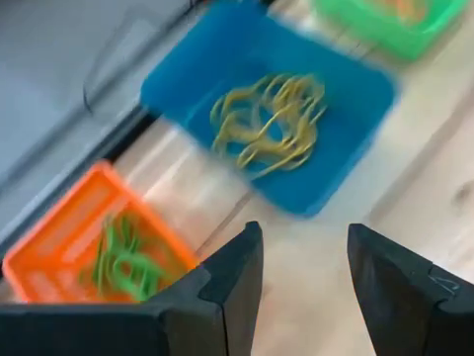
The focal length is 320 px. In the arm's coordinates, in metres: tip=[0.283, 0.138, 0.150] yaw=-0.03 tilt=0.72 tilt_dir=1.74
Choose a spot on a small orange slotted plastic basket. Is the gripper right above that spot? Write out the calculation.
Small orange slotted plastic basket: at (47, 260)
Spot straight below the gripper: (324, 272)
Gap right in the image ≈ -0.236 m
Gap up in the image ≈ 0.010 m
Image right, in the arm's axes = (cos(yaw), sin(yaw)) = (cos(-0.03), sin(-0.03)) = (1.000, -0.030)
Image up, in the arm's axes = (-sin(yaw), cos(yaw)) = (0.030, 1.000)
Move = gap right × image right + gap up × image up = -0.236 × (1.000, -0.030) + 0.010 × (0.030, 1.000) = (-0.236, 0.017) m
Goal = tip + move = (0.283, 0.138) + (-0.236, 0.017) = (0.047, 0.155) m
Distance to move = √((-0.236)² + 0.017²) = 0.237 m
Lined up (within 0.02 m)? 0.237 ≥ 0.02, so no
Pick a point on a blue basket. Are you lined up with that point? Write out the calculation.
Blue basket: at (238, 47)
Spot straight below the gripper: (324, 272)
Gap right in the image ≈ -0.075 m
Gap up in the image ≈ 0.220 m
Image right, in the arm's axes = (cos(yaw), sin(yaw)) = (cos(-0.03), sin(-0.03)) = (1.000, -0.030)
Image up, in the arm's axes = (-sin(yaw), cos(yaw)) = (0.030, 1.000)
Move = gap right × image right + gap up × image up = -0.075 × (1.000, -0.030) + 0.220 × (0.030, 1.000) = (-0.068, 0.222) m
Goal = tip + move = (0.283, 0.138) + (-0.068, 0.222) = (0.215, 0.360) m
Distance to move = √((-0.068)² + 0.222²) = 0.232 m
Lined up (within 0.02 m)? 0.232 ≥ 0.02, so no
